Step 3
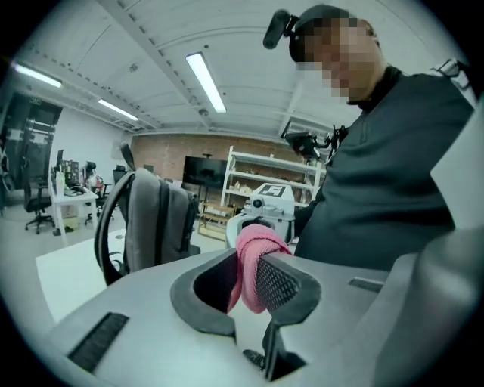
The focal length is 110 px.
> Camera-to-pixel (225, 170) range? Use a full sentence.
Looking through the camera, pixel (225, 170) is about 2.84 metres away.
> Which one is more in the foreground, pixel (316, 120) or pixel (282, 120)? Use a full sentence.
Measured from the camera, the closer of pixel (316, 120) and pixel (282, 120) is pixel (316, 120).
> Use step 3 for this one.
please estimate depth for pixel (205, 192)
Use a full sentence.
The distance from the camera to pixel (205, 192) is 3.10 metres.
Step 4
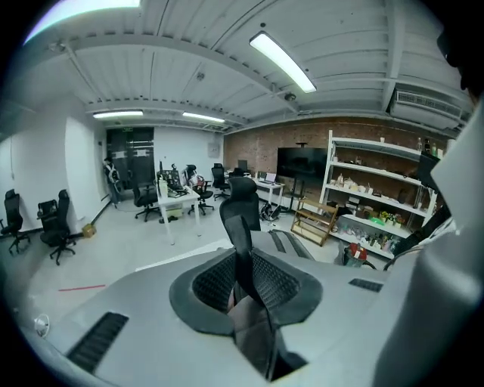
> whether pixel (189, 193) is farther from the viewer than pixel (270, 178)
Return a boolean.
False
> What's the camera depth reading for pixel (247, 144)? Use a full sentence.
The scene depth at pixel (247, 144) is 4.19 metres.
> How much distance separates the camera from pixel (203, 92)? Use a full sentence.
Pixel (203, 92) lies at roughly 2.11 metres from the camera.
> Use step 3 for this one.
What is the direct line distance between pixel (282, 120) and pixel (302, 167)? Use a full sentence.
distance from pixel (282, 120) to pixel (302, 167) is roughly 1.25 metres
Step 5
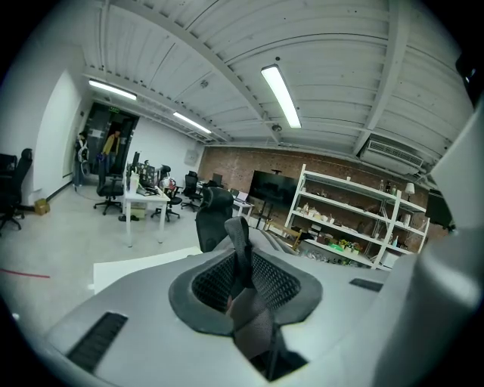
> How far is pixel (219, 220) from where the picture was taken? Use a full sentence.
The distance from the camera to pixel (219, 220) is 0.97 metres.
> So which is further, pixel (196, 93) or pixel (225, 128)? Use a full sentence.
Of pixel (196, 93) and pixel (225, 128), the one farther from the camera is pixel (225, 128).
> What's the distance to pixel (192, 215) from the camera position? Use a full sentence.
In camera coordinates, pixel (192, 215) has a depth of 3.15 metres.
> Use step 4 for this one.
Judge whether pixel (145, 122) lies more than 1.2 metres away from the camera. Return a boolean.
True
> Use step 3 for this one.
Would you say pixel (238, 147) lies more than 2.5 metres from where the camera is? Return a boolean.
True
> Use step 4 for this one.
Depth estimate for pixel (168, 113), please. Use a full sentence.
Along the camera's viewing axis, pixel (168, 113) is 2.87 metres out.
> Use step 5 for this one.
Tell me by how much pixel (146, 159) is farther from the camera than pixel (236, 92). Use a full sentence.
The offset in depth of pixel (146, 159) relative to pixel (236, 92) is 1.95 metres.
